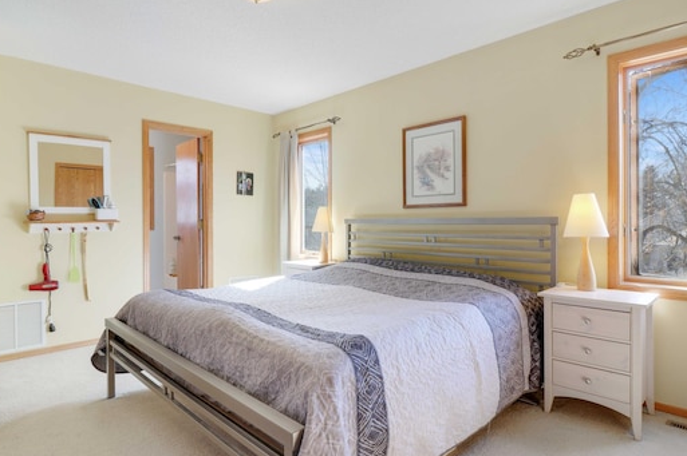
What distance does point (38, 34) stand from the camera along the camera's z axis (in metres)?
3.04

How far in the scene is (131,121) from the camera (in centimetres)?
409

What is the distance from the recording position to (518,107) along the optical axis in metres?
3.05

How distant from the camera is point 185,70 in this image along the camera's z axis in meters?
3.73

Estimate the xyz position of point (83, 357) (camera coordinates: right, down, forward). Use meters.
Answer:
(-2.22, 1.11, 3.48)

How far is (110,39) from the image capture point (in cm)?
311

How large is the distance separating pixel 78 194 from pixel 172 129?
44.8 inches

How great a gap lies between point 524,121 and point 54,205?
13.1 feet

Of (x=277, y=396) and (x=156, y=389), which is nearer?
(x=277, y=396)

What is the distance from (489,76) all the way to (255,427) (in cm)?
295

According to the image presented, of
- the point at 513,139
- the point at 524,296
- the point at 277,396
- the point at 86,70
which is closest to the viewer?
the point at 277,396

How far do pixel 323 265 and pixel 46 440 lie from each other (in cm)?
253

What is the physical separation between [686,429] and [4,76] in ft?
17.7

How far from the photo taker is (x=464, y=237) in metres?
3.30

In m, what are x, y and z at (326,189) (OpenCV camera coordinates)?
(-0.20, -0.44, 4.69)

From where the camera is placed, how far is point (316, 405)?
1.32m

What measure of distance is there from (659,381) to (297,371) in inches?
92.6

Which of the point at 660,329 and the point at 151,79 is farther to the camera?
the point at 151,79

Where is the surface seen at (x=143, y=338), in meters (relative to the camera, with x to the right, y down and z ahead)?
(-1.10, 0.61, 2.24)

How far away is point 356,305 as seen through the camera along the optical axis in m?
2.33

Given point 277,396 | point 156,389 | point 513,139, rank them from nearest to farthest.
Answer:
point 277,396 < point 156,389 < point 513,139

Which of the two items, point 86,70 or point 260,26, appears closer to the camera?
point 260,26

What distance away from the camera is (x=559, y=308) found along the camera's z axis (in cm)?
239
